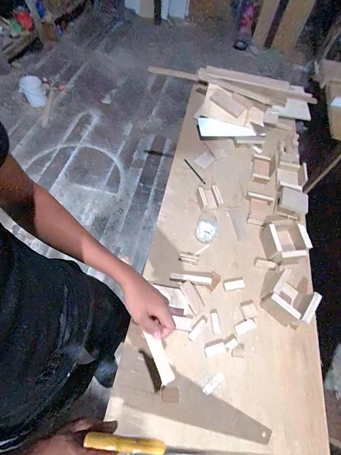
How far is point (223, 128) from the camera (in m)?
0.979
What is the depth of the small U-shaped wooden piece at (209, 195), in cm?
83.0
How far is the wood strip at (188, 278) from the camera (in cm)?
69.6
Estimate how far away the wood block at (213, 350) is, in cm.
60.6
